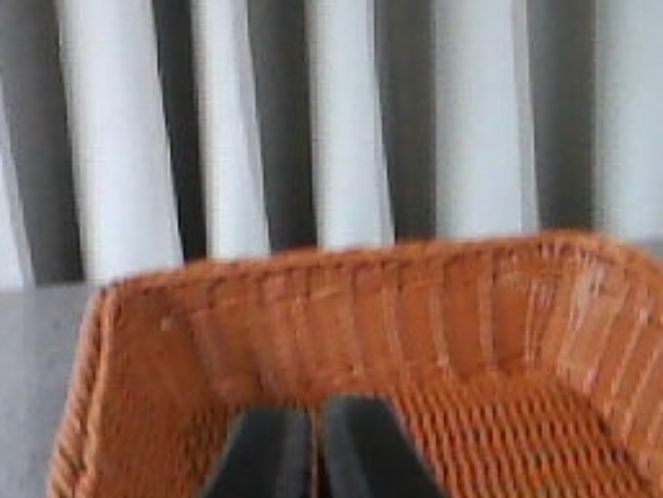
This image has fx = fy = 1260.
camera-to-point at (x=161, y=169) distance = 78.1 centimeters
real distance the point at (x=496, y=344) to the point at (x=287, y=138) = 27.0 centimeters
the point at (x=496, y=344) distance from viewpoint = 57.4 centimeters
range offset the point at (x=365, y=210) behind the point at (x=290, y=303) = 22.9 centimeters
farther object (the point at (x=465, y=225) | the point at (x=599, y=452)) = The point at (x=465, y=225)
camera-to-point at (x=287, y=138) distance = 79.8 centimeters
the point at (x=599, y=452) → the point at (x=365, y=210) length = 33.1 centimeters
